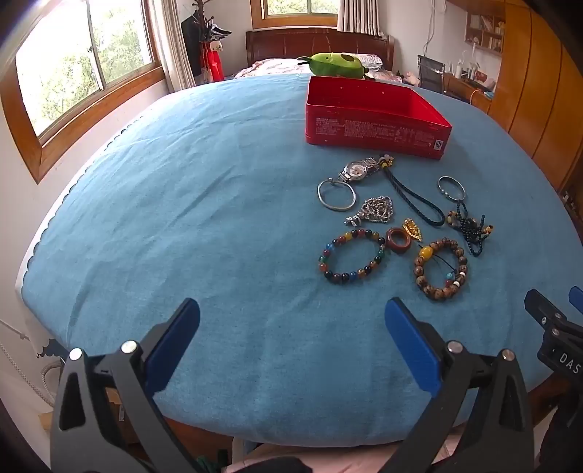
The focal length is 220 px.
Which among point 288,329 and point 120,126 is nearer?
point 288,329

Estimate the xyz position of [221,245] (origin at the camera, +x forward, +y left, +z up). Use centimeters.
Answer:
(22.7, 7.4, -0.6)

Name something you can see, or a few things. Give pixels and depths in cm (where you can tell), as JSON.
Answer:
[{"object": "silver chain", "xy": [375, 211]}, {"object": "red-brown ring", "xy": [398, 240]}, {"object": "brown bead bracelet", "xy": [441, 269]}, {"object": "blue cloth", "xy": [182, 218], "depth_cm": 25.2}, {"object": "silver watch", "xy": [359, 170], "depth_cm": 27.6}, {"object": "dark cord", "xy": [415, 200]}]

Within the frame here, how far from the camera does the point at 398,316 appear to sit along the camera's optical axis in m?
0.096

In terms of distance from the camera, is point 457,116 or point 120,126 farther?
point 120,126

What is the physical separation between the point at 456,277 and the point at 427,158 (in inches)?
8.94

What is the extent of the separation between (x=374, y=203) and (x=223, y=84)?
0.756 metres

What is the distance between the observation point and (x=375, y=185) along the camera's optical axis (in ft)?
0.898

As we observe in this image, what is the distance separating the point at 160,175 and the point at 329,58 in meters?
0.623

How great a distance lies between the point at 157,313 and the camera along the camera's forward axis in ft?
0.596

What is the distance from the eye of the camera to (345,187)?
10.68 inches

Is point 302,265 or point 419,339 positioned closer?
point 419,339

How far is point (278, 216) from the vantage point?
0.247 m

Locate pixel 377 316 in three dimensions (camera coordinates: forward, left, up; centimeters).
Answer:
(17.7, -7.4, -6.7)

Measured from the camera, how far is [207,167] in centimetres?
31.1

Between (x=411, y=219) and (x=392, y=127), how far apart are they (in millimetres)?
159

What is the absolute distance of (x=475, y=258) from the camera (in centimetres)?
20.3

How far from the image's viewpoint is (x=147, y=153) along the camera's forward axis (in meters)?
0.369
